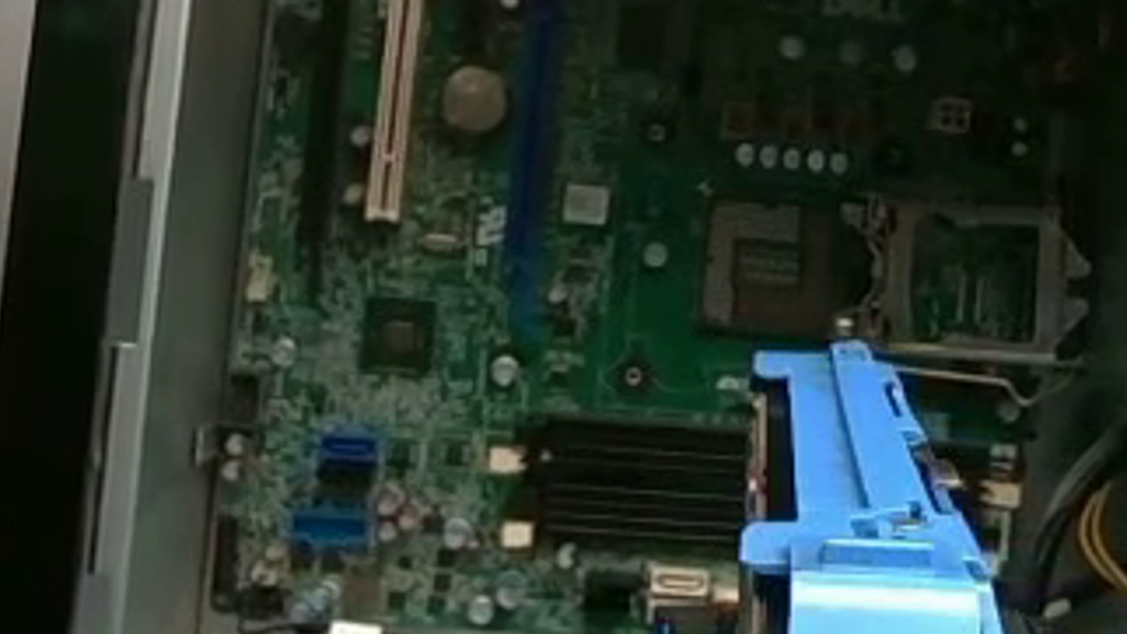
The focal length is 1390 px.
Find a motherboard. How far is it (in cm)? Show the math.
Position in the image: (638, 110)
Endpoints: (249, 204), (1083, 265)
Size in pixels = √((1083 - 249)² + (265 - 204)²) = 836 px
Real size ≈ 25.0 cm
Distance from the camera = focal length · real size / size in pixels = 1390 · 25.0 / 836 = 41.6 cm
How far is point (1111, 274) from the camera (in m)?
0.400
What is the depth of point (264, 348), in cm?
41.0
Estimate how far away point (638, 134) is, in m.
0.426
